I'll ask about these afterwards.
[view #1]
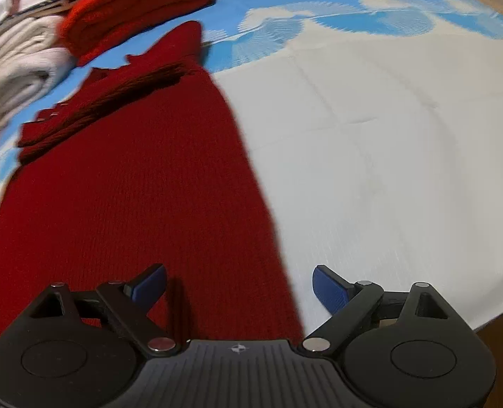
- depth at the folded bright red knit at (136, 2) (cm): 63.2
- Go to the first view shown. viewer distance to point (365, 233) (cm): 16.7
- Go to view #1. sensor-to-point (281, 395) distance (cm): 4.1
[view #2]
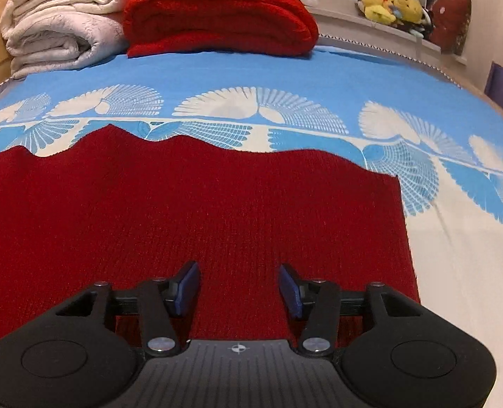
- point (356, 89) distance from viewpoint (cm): 54.2
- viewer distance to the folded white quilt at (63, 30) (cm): 52.8
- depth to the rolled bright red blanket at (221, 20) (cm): 60.6
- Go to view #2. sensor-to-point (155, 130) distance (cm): 35.9
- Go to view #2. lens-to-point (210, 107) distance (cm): 41.7
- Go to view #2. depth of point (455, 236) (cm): 23.6
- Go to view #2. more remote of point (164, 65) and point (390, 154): point (164, 65)
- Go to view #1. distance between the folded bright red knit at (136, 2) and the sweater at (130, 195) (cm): 82.6
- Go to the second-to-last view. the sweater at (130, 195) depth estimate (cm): 24.1
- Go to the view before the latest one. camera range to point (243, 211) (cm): 19.8
